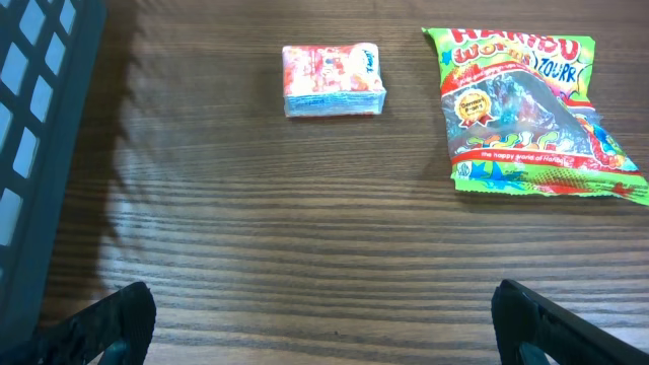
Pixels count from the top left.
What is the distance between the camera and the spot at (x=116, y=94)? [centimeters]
About 26.0 cm

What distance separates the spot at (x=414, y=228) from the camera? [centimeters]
About 22.2 cm

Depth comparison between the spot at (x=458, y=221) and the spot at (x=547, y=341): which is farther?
The spot at (x=458, y=221)

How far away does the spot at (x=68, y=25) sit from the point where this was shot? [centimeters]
About 22.5 cm

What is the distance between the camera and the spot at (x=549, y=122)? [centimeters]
About 21.8 cm

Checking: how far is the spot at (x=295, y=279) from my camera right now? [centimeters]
About 20.5 cm

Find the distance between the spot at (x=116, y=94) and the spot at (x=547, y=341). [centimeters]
About 30.6 cm

